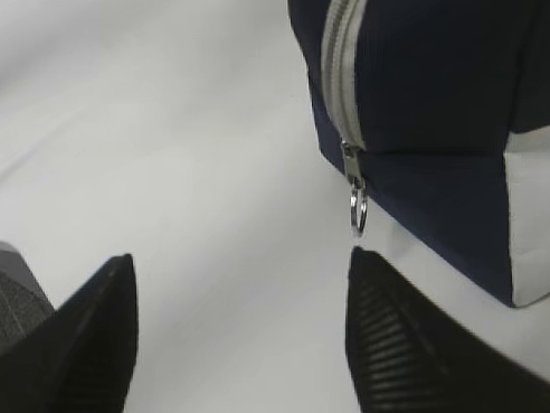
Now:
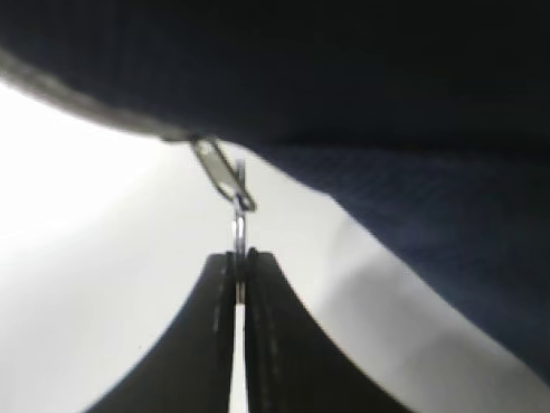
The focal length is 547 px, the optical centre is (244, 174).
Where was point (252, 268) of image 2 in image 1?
on the gripper
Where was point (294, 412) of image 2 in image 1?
on the gripper
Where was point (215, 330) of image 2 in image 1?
on the gripper
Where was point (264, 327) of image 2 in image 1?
on the gripper
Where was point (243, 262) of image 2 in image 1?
on the gripper
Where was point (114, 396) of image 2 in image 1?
on the gripper
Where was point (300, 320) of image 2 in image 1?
on the gripper
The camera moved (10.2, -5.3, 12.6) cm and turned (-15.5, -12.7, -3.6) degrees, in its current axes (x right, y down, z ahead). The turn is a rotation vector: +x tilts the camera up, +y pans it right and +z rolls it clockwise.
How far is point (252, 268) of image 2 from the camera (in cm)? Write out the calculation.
Match in image 1: it moves with the camera, so can't triangulate
Depth by eye ≈ 10.7 cm
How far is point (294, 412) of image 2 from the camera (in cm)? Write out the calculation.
Match in image 1: it moves with the camera, so can't triangulate
Depth by eye ≈ 6.5 cm
